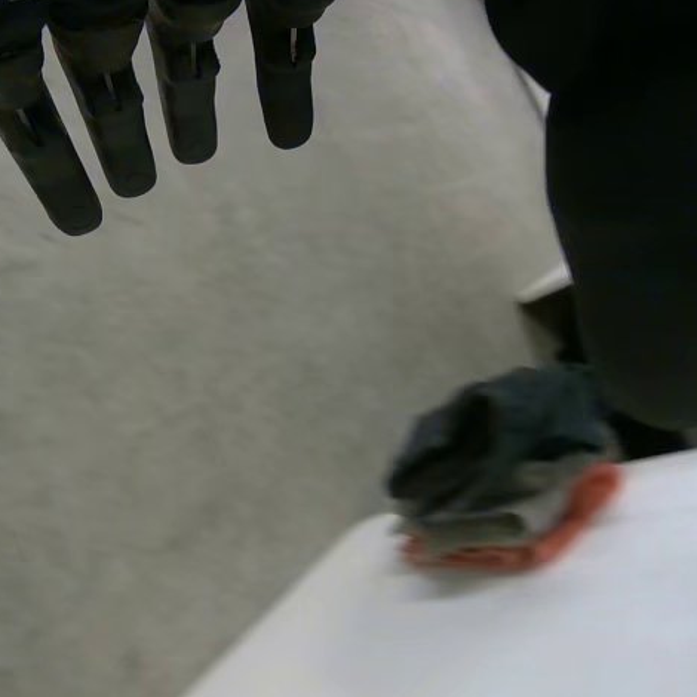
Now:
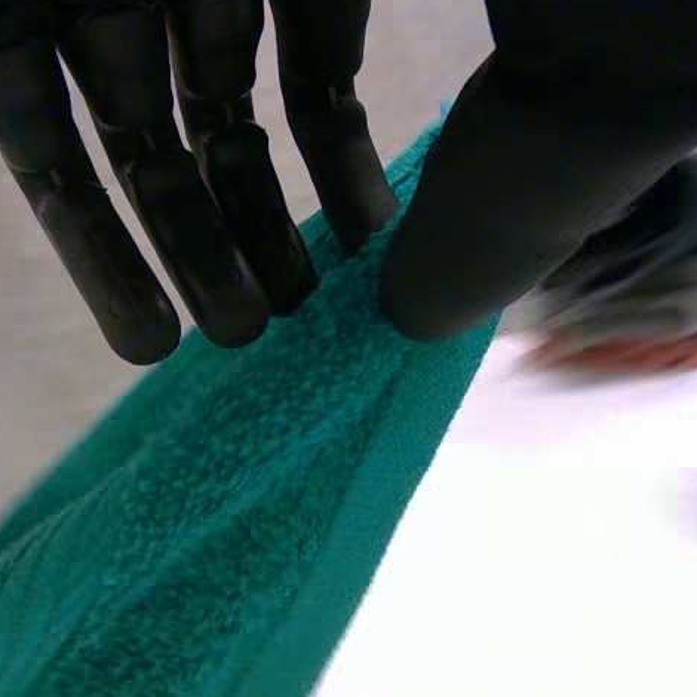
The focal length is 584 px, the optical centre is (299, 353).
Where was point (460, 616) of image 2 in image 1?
out of view
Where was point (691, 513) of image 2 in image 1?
out of view
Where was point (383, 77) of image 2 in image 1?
[231, 294]
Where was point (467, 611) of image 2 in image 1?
out of view
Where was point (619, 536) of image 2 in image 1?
out of view
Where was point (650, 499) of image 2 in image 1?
out of view
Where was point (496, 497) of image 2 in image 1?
out of view
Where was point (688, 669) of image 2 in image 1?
out of view
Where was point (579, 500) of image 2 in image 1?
out of view
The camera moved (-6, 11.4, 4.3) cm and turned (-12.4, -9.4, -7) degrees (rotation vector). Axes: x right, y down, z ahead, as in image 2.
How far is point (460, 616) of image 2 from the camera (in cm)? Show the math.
Match in image 1: out of view, so can't triangulate
Depth ≈ 32.2 cm
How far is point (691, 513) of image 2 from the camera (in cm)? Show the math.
Match in image 1: out of view, so can't triangulate
Depth ≈ 33.1 cm
